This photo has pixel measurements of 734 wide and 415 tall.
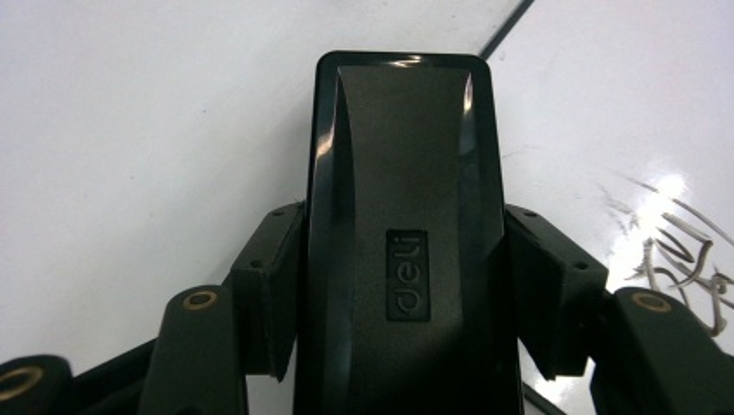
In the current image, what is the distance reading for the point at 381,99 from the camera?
3.53 inches

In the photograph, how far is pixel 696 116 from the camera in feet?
0.426

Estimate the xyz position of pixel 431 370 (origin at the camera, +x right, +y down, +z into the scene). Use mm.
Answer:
(12, 31, 71)

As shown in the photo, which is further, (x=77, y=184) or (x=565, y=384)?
(x=77, y=184)

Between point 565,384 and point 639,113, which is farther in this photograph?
point 639,113

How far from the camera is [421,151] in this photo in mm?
86

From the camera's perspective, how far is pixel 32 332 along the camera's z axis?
0.398 feet

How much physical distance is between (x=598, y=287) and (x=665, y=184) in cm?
8.6

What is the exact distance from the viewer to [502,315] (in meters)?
0.077

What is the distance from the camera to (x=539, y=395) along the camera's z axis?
105mm

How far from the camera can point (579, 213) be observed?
0.121m

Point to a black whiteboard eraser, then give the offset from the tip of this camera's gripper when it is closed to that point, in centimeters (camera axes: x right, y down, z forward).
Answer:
[402,199], offset (-0.2, -0.9, -3.1)

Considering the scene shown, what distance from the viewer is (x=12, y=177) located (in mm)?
138

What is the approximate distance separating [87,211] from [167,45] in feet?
0.239

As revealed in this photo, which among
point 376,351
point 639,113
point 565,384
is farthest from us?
point 639,113

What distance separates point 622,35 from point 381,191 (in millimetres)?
126

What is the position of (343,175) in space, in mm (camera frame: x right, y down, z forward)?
(-5, -7, 85)

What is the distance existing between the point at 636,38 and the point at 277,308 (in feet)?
0.526
